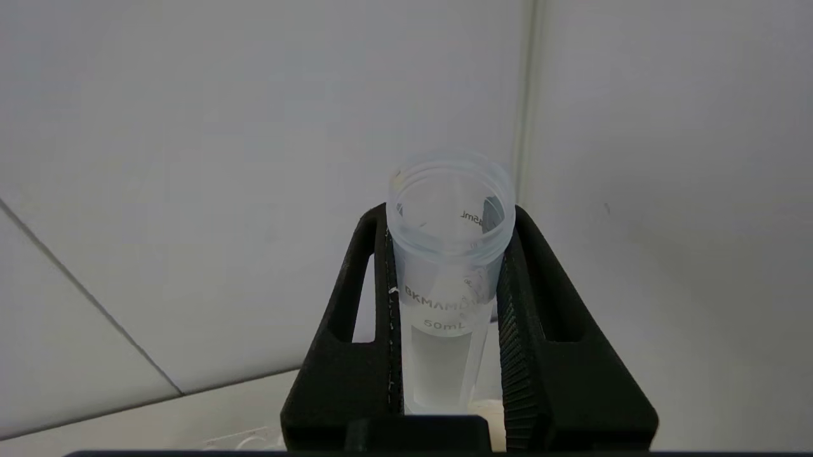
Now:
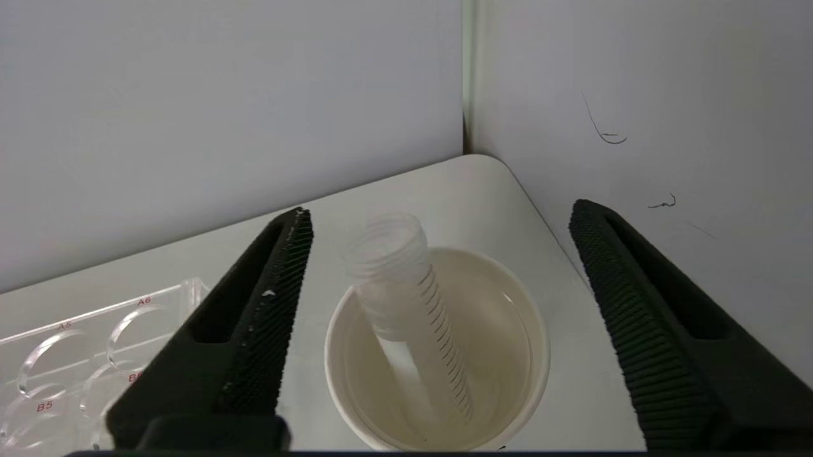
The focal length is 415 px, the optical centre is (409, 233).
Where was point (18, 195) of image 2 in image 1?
[247, 337]
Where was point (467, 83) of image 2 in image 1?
hidden
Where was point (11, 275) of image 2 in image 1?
[216, 380]
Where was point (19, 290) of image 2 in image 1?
[220, 391]
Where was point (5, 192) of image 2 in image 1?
[242, 336]
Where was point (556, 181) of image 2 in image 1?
hidden
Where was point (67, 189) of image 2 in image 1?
[271, 335]
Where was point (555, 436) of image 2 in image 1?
out of view
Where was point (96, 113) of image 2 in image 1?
[305, 299]
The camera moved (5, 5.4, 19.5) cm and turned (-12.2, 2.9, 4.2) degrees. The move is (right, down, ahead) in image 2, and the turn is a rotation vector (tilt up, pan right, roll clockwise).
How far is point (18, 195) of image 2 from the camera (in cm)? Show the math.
Match in image 1: (247, 337)
Lens distortion: small
Corrected for the turn = (247, 337) rotated by (12.2, -2.9, -4.2) degrees = (233, 260)
Parallax in x = 233 − 18 = 215 px
Pixels from centre = 233 − 409 = -176 px
Depth = (focal length × move right − pixels from centre × move ahead) ÷ parallax = (415 × 5 − (-176) × 19.5) ÷ 215 = (2075 − (-3432)) ÷ 215 = 5507 ÷ 215 = 25.6 cm
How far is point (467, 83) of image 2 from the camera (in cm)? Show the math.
Match in image 1: hidden, so can't triangulate
Depth by eye ≈ 30.2 cm
